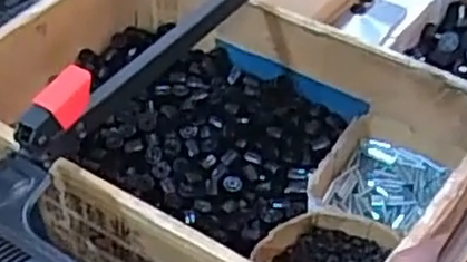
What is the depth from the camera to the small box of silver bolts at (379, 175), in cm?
91.2
